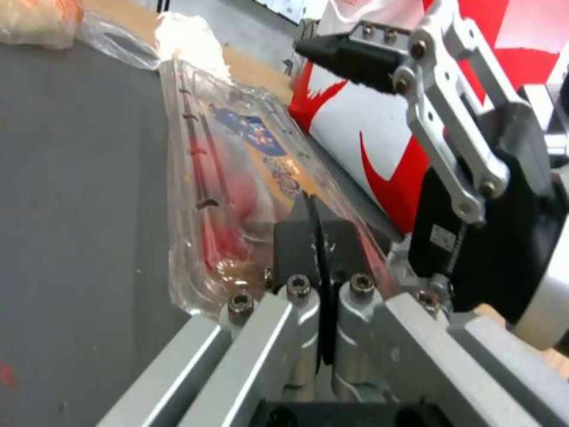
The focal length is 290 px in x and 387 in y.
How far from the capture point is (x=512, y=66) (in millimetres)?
218

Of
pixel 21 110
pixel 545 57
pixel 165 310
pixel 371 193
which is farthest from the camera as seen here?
pixel 371 193

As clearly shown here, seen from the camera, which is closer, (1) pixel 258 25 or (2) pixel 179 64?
(2) pixel 179 64

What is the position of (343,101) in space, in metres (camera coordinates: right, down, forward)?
(0.067, -0.096, 0.324)

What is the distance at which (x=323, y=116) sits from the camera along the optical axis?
35.3 centimetres

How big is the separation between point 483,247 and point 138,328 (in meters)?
0.133

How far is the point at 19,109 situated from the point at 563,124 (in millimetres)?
265

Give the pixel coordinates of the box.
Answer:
[237, 171]

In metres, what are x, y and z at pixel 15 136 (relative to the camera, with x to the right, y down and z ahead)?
(-0.129, -0.028, 0.137)

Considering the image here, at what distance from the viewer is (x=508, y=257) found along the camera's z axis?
0.106m

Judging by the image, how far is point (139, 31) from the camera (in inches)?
14.21

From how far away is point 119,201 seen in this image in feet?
0.458

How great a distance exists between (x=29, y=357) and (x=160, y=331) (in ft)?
0.120

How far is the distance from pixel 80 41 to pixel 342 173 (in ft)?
0.903

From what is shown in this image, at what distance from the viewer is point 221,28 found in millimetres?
2731

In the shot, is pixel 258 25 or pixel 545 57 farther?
pixel 258 25

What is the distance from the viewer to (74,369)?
3.33 inches

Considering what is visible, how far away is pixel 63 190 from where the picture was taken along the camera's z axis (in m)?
0.129
